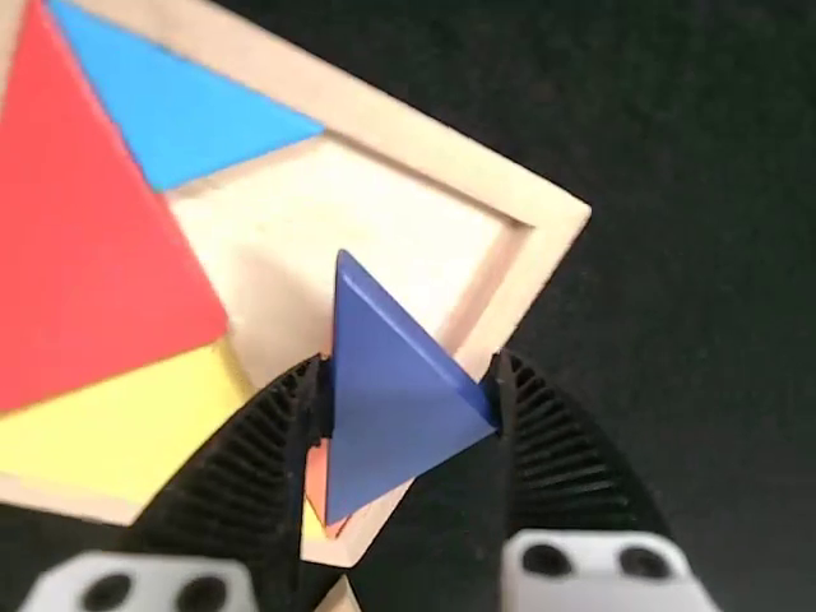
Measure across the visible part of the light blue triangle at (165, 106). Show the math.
True span ≈ 2.1 cm
Opposite edges: (138, 163), (188, 61)
Span in the image = √((188 − 138)² + (163 − 61)²) = 114 px
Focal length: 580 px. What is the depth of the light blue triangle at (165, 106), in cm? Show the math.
Depth = focal length × true span / span in the image = 580 × 2.1 / 114 = 10.7 cm
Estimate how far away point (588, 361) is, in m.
0.170
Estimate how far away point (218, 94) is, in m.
0.108
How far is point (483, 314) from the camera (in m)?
0.144
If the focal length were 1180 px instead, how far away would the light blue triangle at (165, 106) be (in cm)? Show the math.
Depth = focal length × true span / span in the image = 1180 × 2.1 / 114 = 21.7 cm
